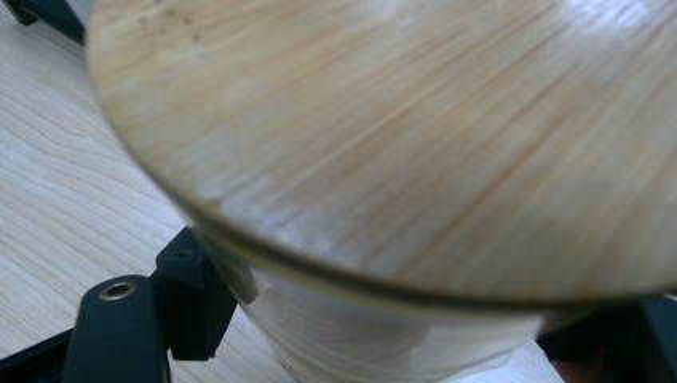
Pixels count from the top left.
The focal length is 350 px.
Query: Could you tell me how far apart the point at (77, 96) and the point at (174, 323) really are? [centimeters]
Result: 23.7
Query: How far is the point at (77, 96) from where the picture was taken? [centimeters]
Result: 23.7
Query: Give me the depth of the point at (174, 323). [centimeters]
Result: 7.4
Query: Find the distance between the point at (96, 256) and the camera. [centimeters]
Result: 18.2
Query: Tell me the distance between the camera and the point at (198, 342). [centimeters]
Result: 7.5
